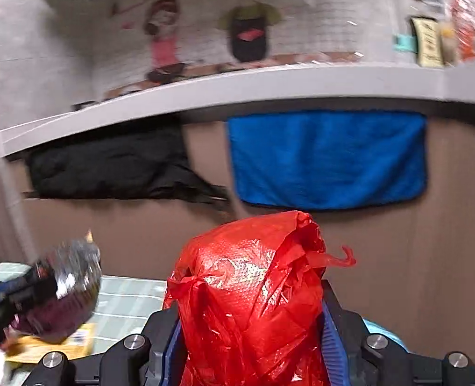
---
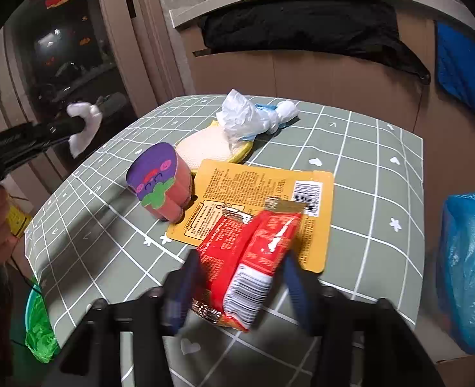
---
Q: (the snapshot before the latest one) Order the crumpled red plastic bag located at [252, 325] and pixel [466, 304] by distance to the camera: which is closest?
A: The crumpled red plastic bag located at [252, 325]
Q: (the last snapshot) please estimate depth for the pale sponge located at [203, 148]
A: 24.1 cm
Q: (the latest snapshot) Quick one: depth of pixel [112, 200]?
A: 23.0 cm
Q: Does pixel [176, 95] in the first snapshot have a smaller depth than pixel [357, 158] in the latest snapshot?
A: No
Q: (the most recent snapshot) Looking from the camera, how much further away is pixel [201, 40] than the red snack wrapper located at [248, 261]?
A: 53.0 cm
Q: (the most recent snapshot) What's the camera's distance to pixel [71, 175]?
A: 34.3 cm
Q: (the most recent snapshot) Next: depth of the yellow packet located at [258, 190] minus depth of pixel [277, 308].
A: 6.6 cm
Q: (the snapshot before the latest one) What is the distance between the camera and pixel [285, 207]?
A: 51.3 cm
